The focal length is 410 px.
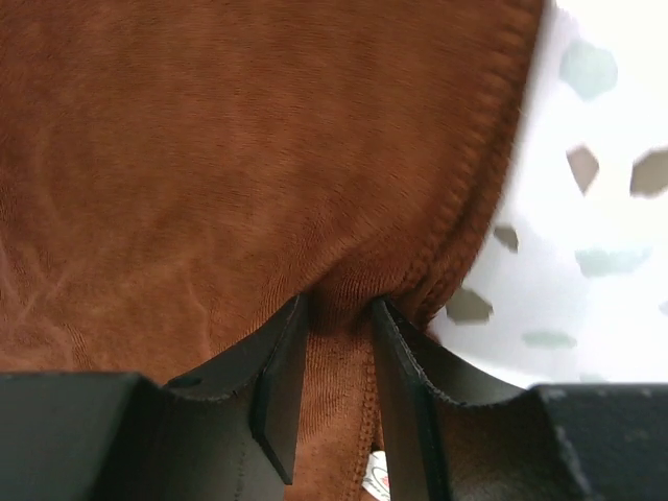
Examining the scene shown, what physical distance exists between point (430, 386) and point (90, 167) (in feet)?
0.51

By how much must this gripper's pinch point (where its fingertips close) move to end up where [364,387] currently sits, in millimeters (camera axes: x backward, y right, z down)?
(-14, 10, 34)

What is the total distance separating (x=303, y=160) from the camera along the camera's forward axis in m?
0.13

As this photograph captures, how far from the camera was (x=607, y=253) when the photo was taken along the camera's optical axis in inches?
4.75

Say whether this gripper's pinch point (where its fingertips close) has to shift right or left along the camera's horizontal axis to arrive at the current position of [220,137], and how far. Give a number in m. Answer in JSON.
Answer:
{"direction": "left", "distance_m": 0.039}

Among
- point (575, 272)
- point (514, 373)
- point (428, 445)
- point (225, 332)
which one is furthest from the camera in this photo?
point (225, 332)

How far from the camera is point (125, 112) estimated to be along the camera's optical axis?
143 mm

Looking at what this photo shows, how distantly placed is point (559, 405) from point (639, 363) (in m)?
0.13

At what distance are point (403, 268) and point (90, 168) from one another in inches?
4.96

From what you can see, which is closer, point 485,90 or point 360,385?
point 485,90

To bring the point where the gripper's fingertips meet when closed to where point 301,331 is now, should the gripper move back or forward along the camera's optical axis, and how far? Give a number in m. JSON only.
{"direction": "back", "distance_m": 0.023}

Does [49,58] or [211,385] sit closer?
[211,385]

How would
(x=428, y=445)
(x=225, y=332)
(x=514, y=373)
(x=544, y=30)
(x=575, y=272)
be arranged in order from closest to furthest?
(x=428, y=445) → (x=544, y=30) → (x=575, y=272) → (x=514, y=373) → (x=225, y=332)

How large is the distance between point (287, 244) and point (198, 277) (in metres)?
0.04

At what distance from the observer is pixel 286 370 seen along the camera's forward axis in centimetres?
9.6

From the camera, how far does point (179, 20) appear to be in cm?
12.5

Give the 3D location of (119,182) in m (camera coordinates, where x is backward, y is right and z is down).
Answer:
(-0.157, -0.086, -0.029)

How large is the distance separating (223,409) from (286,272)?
0.10 metres

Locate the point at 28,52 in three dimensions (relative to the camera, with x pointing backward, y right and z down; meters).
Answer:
(-0.143, -0.110, -0.072)

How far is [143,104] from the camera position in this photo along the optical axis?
141mm

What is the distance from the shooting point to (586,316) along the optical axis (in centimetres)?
13.1

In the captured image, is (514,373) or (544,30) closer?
(544,30)

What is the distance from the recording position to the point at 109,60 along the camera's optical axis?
13.7cm

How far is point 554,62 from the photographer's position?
0.10m

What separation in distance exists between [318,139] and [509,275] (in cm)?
7.5

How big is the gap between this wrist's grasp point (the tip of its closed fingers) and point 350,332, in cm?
1.1

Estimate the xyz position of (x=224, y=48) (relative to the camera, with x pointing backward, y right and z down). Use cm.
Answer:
(-12.5, -3.6, -6.4)
